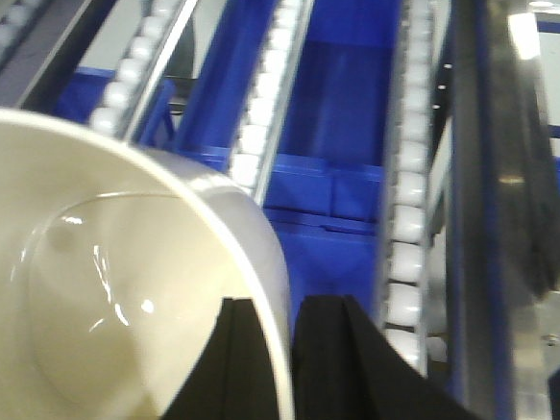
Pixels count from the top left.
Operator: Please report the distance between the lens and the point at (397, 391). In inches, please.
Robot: Approximately 2.9 in.
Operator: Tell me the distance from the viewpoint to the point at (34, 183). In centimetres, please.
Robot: Approximately 14.0 cm.
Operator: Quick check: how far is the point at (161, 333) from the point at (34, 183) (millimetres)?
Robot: Approximately 67 mm.
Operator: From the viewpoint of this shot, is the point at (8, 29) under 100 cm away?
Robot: Yes.
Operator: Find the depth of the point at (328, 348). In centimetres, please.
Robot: Approximately 9.0 cm.
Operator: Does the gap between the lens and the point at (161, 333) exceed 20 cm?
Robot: No.
